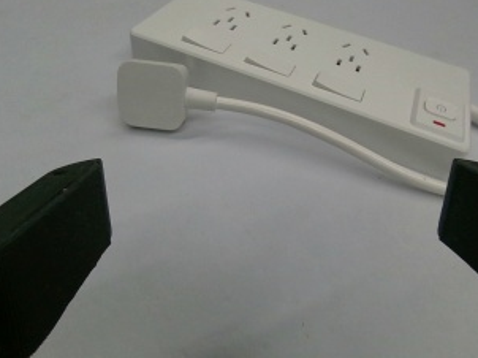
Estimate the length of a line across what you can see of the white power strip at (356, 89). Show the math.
Actual size ≈ 21.0 cm
Opposite edges: (150, 16), (469, 130)
Size in pixels = √((469 - 150)² + (130 - 16)²) = 339 px
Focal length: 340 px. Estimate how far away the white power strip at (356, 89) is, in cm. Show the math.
Depth = focal length · actual size / size in pixels = 340 · 21.0 / 339 = 21.1 cm
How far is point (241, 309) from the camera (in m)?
0.14
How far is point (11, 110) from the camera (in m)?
0.20
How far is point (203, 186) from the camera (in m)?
0.18
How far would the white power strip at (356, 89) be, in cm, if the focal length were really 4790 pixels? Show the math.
Depth = focal length · actual size / size in pixels = 4790 · 21.0 / 339 = 296.7 cm
